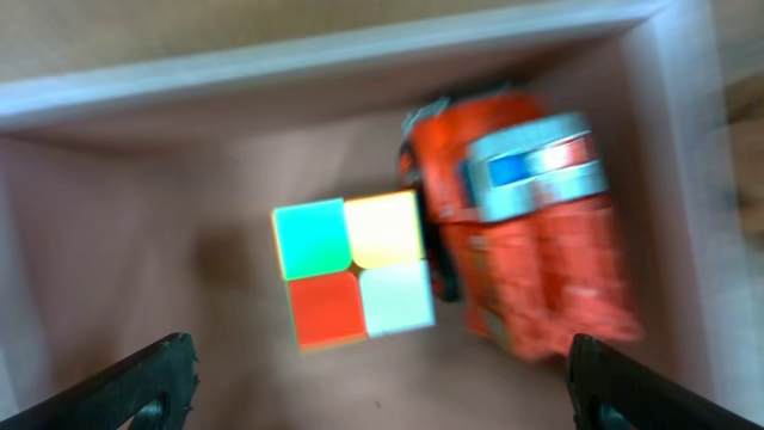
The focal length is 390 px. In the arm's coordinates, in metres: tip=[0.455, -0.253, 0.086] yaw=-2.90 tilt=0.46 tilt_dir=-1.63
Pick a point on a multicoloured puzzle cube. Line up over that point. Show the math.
Multicoloured puzzle cube: pixel (349, 243)
Going straight down, the gripper lands at: (366, 321)
Error right in the image ≈ -0.005 m
Error up in the image ≈ 0.025 m
Image right, in the arm's axes = (cos(yaw), sin(yaw)) = (cos(-2.90), sin(-2.90)) = (-0.971, -0.239)
Image up, in the arm's axes = (-sin(yaw), cos(yaw)) = (0.239, -0.971)
Move = error right * image right + error up * image up = -0.005 * (-0.971, -0.239) + 0.025 * (0.239, -0.971) = (0.011, -0.023) m
New position = tip + move = (0.455, -0.253) + (0.011, -0.023) = (0.466, -0.276) m
Distance to move = sqrt(0.011^2 + (-0.023)^2) = 0.025 m
Lined up to begin with (within 0.02 m)? 0.025 >= 0.02, so no
